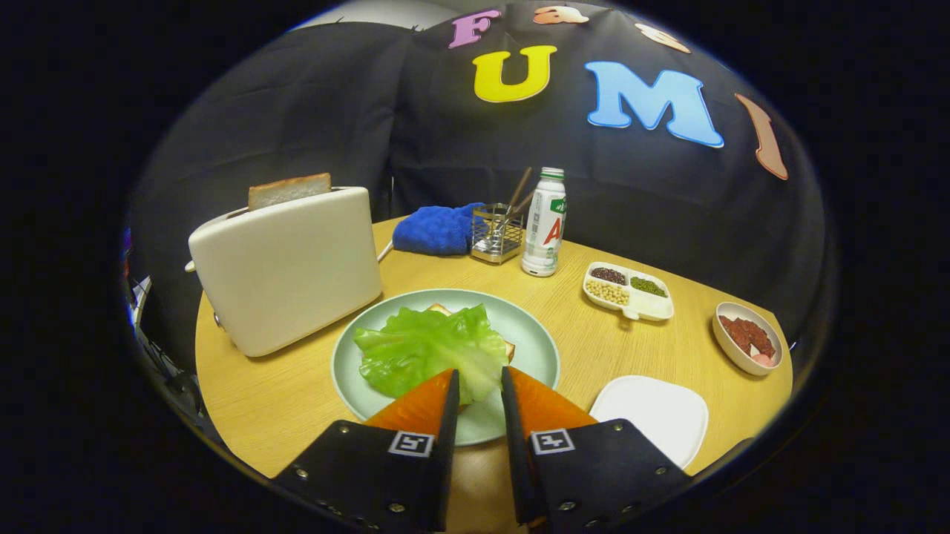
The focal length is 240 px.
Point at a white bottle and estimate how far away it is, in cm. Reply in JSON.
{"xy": [544, 222], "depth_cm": 36.4}
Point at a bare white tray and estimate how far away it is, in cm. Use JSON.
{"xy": [653, 415], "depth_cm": 14.3}
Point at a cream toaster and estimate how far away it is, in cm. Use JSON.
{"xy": [286, 271], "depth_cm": 18.5}
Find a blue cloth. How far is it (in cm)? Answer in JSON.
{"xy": [436, 230], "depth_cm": 47.2}
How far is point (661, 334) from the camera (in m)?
0.262
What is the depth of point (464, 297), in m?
0.299
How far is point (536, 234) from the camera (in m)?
0.380
